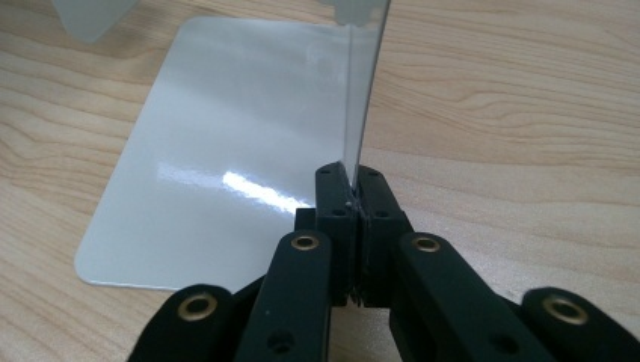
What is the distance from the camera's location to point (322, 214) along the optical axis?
76 millimetres

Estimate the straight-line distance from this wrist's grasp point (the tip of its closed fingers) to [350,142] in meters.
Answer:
0.027

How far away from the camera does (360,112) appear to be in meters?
0.137

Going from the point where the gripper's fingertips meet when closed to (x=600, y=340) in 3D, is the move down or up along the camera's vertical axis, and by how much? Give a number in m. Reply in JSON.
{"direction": "down", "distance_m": 0.017}

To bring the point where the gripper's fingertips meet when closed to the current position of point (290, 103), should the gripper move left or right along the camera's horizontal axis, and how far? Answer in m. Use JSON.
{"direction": "left", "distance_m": 0.021}

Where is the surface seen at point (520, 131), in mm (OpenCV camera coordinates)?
(83, -20, 135)

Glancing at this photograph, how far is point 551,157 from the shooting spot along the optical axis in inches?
5.06

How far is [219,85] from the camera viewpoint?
0.478ft

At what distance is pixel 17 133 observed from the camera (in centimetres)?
13.2

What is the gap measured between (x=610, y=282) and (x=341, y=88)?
0.118 meters

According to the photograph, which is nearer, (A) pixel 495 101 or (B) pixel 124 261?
(B) pixel 124 261

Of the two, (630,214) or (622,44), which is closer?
(630,214)

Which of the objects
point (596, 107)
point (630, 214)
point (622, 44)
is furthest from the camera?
point (622, 44)

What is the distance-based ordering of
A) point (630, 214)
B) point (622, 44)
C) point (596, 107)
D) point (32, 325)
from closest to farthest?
1. point (32, 325)
2. point (630, 214)
3. point (596, 107)
4. point (622, 44)

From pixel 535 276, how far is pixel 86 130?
174 millimetres

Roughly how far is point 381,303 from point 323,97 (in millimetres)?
94

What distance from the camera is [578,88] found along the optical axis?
14.8cm

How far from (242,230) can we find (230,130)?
0.044 meters

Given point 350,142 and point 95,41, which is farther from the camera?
point 95,41

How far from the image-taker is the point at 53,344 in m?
0.093

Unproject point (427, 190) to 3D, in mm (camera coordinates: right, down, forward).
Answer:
(40, 4, 120)

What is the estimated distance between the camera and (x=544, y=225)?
11.3 centimetres

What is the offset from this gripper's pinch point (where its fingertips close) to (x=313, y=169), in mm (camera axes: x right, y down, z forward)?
(-11, -11, 11)

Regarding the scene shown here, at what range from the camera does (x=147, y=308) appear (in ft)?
0.321

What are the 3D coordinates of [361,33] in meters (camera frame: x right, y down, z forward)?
(0.021, -0.074, 0.165)

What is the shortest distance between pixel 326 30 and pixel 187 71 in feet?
0.233

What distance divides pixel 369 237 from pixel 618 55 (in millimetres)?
177
